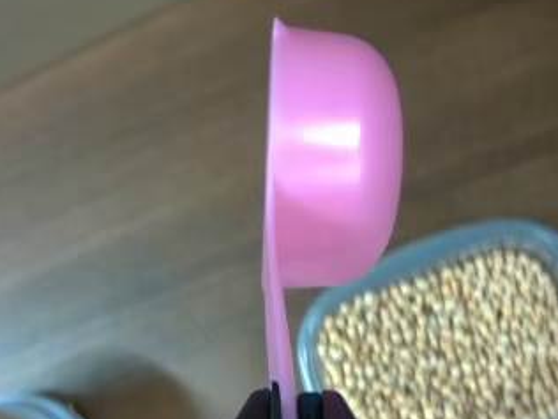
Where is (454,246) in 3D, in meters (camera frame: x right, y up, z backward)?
(0.095, -0.020, -0.306)

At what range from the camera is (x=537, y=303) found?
315 millimetres

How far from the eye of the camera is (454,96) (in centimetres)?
40.2

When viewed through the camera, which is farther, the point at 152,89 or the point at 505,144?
the point at 152,89

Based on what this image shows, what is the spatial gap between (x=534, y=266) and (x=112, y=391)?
0.298 metres

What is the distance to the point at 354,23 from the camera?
43.9cm

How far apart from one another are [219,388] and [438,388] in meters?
0.156

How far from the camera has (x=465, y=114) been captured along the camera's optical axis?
1.300 feet

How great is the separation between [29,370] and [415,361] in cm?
29.5

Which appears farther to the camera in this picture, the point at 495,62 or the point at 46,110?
the point at 46,110

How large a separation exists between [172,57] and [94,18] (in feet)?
0.240

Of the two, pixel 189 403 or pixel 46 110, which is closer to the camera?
pixel 189 403

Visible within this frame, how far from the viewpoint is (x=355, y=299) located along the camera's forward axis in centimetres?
32.0

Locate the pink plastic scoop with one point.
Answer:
[338,156]

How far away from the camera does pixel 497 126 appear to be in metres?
0.388

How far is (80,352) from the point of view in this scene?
43.1 centimetres

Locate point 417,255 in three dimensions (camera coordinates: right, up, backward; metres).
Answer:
(0.076, -0.025, -0.311)

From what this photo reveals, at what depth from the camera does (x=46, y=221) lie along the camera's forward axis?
46.9 centimetres
